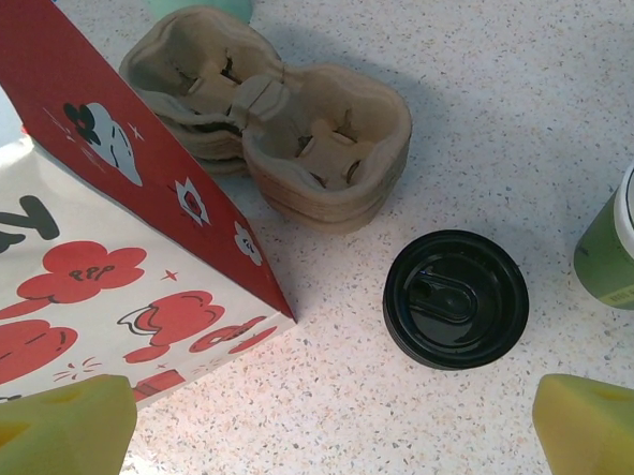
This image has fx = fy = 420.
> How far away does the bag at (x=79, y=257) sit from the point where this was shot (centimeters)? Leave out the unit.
13.6
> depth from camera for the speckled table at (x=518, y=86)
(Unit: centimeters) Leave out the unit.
37.7
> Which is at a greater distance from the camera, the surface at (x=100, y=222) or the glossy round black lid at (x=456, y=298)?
glossy round black lid at (x=456, y=298)
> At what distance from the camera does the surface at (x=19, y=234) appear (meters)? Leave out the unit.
0.115
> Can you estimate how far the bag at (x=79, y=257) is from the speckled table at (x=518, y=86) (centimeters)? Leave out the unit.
38.3
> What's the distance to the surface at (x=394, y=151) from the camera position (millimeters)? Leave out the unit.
273
